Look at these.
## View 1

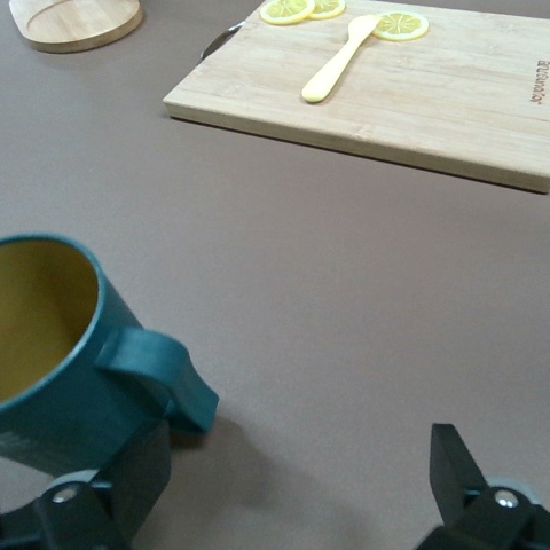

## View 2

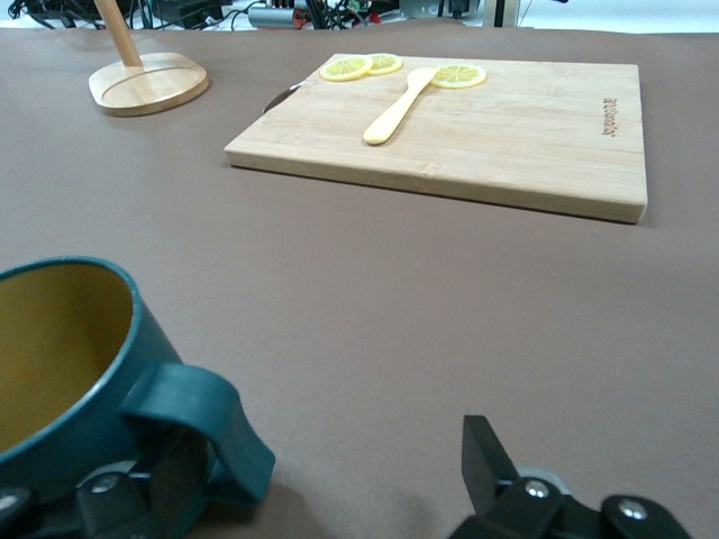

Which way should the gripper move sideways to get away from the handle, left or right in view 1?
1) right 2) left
1)
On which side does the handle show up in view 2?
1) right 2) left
2)
